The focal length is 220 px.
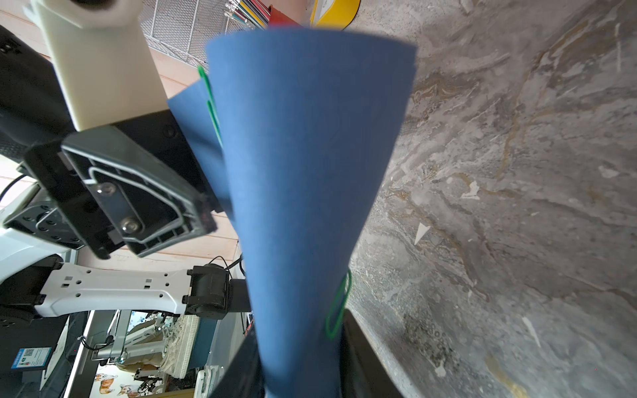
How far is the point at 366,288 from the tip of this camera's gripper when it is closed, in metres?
0.164

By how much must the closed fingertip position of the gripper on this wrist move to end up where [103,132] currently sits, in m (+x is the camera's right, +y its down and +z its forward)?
(-0.096, -0.079, 0.010)

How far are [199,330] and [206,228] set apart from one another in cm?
88.3

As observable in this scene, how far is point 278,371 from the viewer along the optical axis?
67 mm

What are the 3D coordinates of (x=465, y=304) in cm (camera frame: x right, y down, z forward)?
(11.3, 7.1, 15.6)

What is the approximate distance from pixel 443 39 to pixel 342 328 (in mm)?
253

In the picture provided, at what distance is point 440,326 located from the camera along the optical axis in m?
0.168

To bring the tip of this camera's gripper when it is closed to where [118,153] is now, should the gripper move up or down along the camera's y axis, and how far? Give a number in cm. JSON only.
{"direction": "up", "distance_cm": 6.9}

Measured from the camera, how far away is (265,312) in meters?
0.063

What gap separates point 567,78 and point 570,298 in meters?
0.117

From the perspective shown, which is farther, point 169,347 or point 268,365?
point 169,347

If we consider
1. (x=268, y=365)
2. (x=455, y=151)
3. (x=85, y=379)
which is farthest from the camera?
(x=85, y=379)

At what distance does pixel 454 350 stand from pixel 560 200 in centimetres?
11.1

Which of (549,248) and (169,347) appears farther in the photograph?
(169,347)

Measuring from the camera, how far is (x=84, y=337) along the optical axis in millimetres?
701

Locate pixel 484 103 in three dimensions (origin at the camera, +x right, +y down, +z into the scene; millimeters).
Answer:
(136, -66, 169)

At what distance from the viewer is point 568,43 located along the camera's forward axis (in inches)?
5.29

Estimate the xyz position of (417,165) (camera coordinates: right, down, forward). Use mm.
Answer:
(106, -28, 212)

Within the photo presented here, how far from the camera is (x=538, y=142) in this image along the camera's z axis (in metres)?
0.138

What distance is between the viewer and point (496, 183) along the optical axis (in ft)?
0.502

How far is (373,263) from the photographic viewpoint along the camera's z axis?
0.237 m

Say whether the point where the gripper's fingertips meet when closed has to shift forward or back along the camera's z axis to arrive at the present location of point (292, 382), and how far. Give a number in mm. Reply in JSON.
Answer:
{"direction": "back", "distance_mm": 28}

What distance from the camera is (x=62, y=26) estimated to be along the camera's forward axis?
101 millimetres

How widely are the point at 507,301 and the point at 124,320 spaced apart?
1030mm

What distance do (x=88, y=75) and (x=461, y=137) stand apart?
24.4 centimetres

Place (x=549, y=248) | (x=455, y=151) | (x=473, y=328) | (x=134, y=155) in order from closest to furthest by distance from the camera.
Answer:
(x=134, y=155) → (x=549, y=248) → (x=473, y=328) → (x=455, y=151)

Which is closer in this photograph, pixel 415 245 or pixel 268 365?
pixel 268 365
